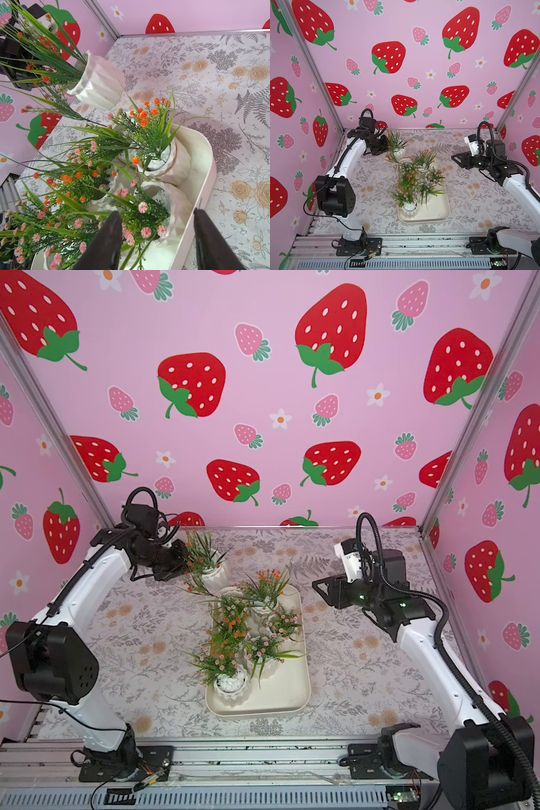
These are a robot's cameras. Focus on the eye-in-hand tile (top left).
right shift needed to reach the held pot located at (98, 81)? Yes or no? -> no
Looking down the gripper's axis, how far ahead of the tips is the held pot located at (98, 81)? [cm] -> Roughly 22.4 centimeters ahead of the tips.
